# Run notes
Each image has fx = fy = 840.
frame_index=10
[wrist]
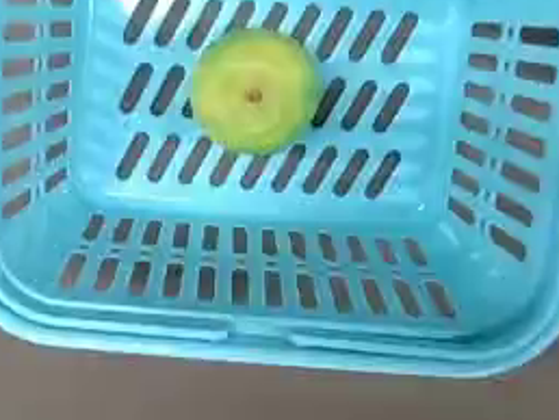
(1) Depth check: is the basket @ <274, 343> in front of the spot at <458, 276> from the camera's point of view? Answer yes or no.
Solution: Yes.
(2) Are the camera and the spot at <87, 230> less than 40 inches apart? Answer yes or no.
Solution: Yes.
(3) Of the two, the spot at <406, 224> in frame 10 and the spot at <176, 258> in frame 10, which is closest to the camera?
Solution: The spot at <176, 258> in frame 10.
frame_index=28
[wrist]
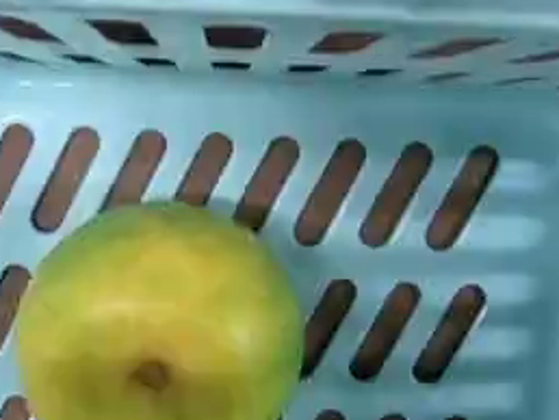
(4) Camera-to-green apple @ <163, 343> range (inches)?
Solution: Around 8.5 inches.
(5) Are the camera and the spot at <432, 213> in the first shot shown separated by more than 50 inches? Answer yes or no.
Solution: No.
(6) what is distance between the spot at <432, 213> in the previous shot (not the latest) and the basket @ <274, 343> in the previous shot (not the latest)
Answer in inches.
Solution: Around 7.9 inches.
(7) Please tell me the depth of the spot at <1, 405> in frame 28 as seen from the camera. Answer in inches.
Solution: Around 11.3 inches.
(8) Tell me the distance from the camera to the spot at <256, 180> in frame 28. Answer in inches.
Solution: Around 11.0 inches.
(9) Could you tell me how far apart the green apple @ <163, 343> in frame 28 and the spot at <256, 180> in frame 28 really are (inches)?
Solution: Around 3.1 inches.
